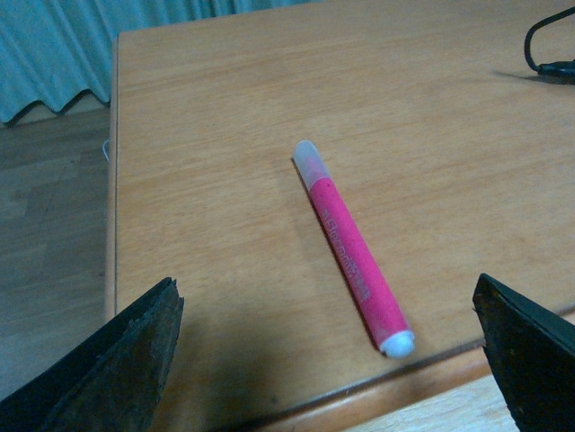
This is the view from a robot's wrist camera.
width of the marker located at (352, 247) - 1.5 centimeters
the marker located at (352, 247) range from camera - 16.5 centimeters
